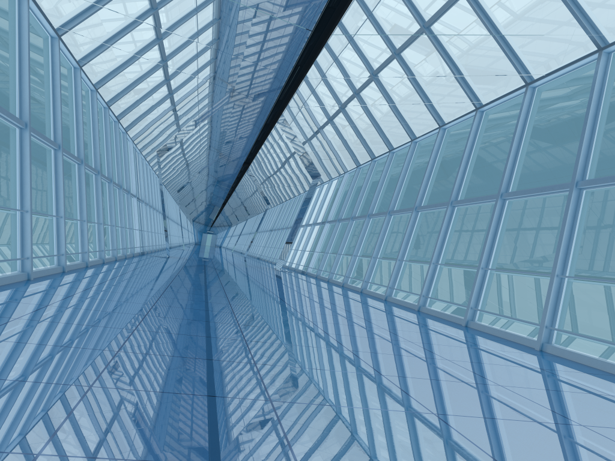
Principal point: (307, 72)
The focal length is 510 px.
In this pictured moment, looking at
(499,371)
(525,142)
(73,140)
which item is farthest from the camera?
(525,142)

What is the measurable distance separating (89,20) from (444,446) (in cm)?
844

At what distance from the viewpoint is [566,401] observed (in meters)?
3.87

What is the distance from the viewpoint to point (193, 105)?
1250cm

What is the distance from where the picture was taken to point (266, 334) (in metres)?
5.25

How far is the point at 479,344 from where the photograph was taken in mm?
6402

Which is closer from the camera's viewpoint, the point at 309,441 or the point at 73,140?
the point at 309,441

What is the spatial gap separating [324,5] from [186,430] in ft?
14.4

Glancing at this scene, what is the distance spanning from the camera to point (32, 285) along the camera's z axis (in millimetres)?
6845

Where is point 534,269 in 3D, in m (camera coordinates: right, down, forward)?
(15.87, 13.80, 35.59)

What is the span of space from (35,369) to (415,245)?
29.9 metres

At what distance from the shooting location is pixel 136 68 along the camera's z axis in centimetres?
1097

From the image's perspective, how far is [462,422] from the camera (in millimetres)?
3001

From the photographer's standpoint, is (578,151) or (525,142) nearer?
(578,151)

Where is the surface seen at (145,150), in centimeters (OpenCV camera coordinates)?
(-709, 343, 2226)

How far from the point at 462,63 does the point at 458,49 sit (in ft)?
2.55

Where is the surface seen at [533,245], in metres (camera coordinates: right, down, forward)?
(16.14, 12.36, 36.29)

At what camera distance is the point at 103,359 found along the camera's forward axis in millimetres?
3421

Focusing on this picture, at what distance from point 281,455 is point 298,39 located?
5.27 meters

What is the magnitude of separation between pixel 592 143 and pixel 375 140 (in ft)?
26.2

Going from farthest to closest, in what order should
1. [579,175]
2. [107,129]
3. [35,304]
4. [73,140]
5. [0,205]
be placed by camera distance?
[73,140] > [0,205] > [107,129] > [579,175] > [35,304]

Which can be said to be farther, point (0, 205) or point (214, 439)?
point (0, 205)

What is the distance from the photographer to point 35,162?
23.7 meters
